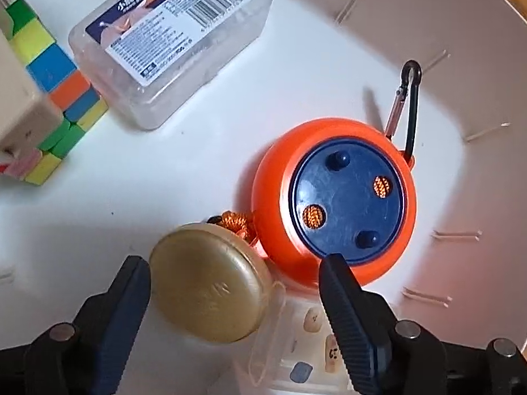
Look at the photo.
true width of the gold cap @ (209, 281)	46 millimetres
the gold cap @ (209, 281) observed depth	120 millimetres
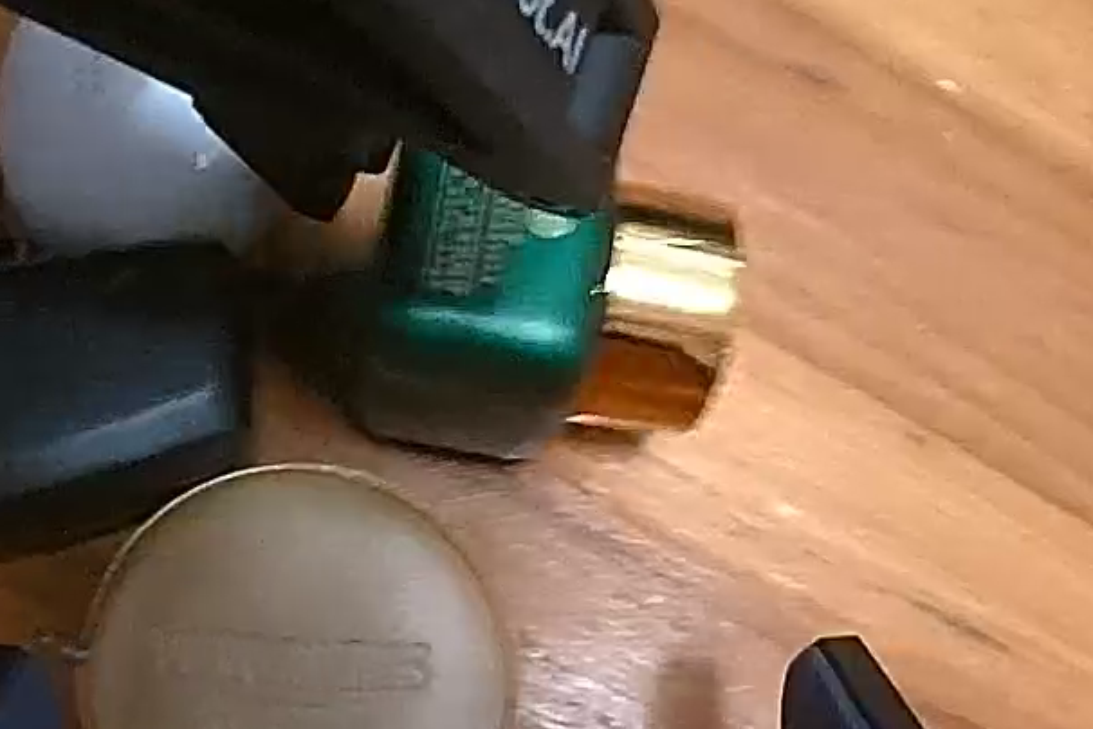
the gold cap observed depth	127 millimetres
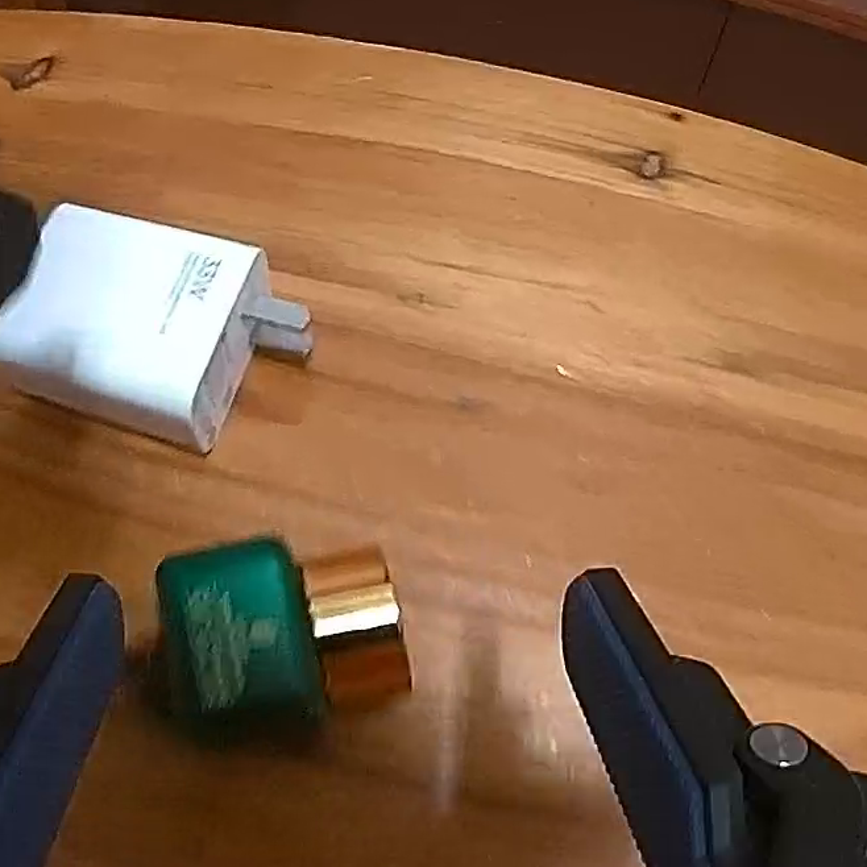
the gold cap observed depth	140 millimetres
